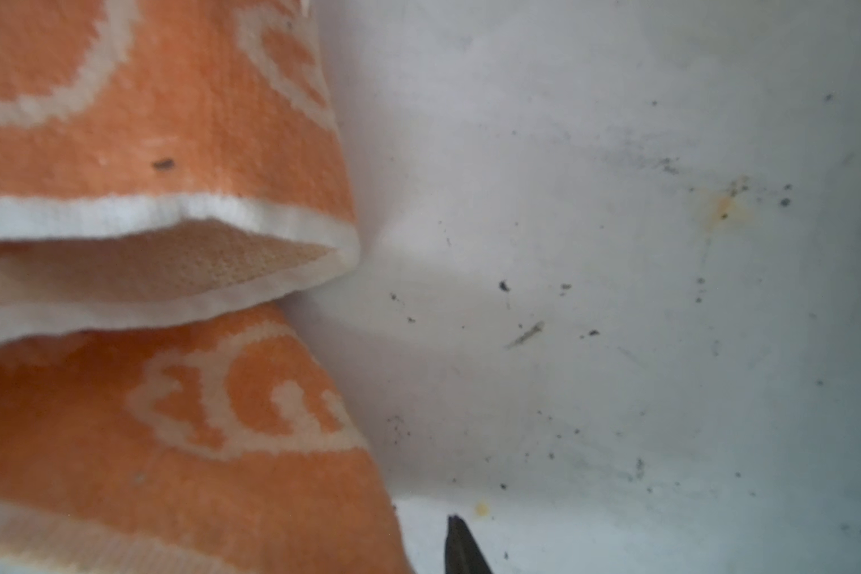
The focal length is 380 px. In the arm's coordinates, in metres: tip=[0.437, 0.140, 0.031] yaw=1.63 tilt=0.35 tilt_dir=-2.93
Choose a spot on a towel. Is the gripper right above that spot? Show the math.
Towel: at (76, 231)
Spot straight below the gripper: (398, 497)
Offset right in the image ≈ -0.047 m
Offset up in the image ≈ 0.067 m
Image right, in the arm's axes = (cos(yaw), sin(yaw)) = (cos(1.63), sin(1.63)) = (-0.059, 0.998)
Image up, in the arm's axes = (-sin(yaw), cos(yaw)) = (-0.998, -0.059)
Move = offset right · image right + offset up · image up = -0.047 · (-0.059, 0.998) + 0.067 · (-0.998, -0.059) = (-0.064, -0.051) m
Target = tip + move = (0.437, 0.140) + (-0.064, -0.051) = (0.373, 0.089) m
Distance to move = √((-0.064)² + (-0.051)²) = 0.082 m
Lined up (within 0.02 m)? 0.082 ≥ 0.02, so no
